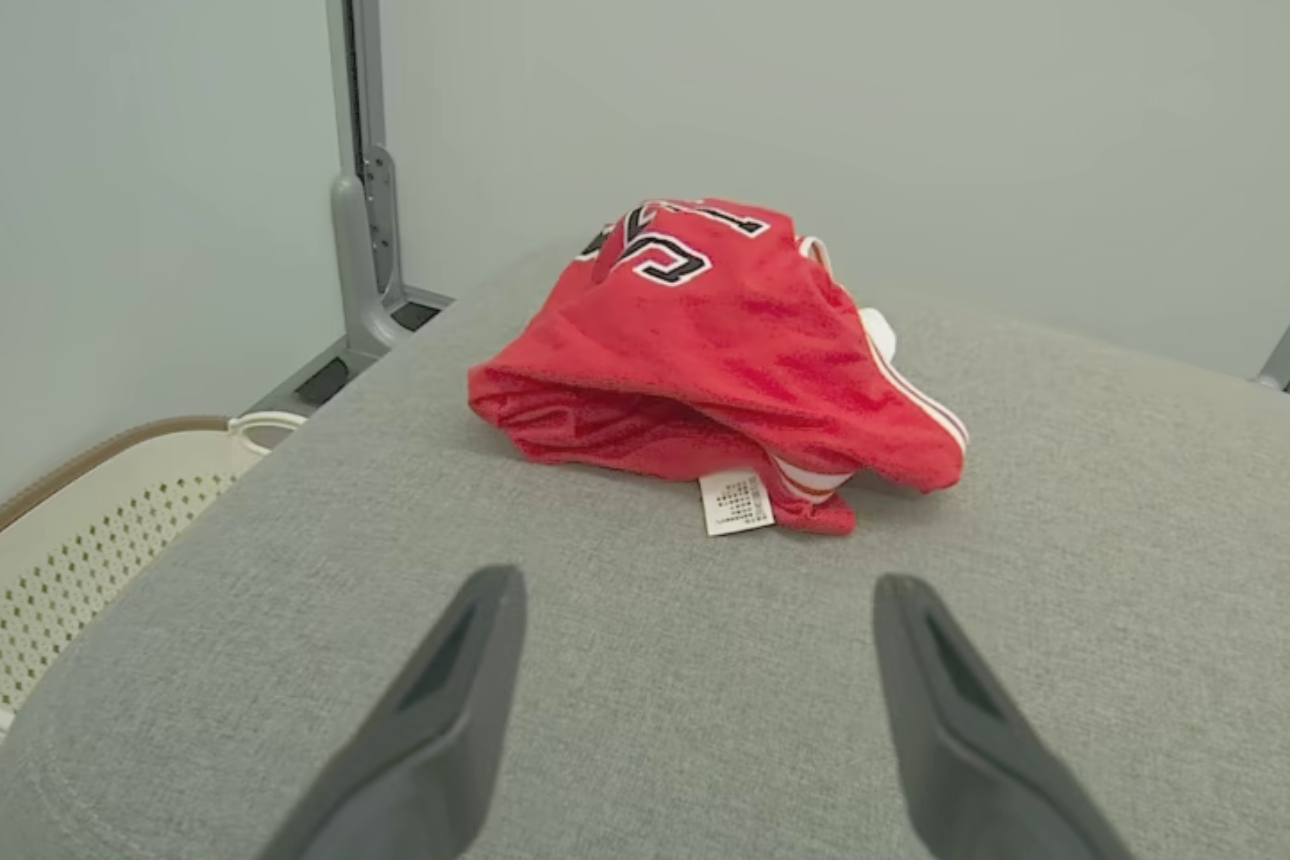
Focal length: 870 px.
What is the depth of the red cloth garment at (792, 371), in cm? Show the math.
Physical span ~ 17.3 cm
Edge pixels: (543, 307), (953, 413)
Apparent span = sqrt((953 - 543)**2 + (413 - 307)**2) = 423 px
Depth = focal length * physical span / apparent span = 870 * 17.3 / 423 = 35.6 cm
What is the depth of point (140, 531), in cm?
68.9
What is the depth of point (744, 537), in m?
0.34
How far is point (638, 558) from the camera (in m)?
0.33
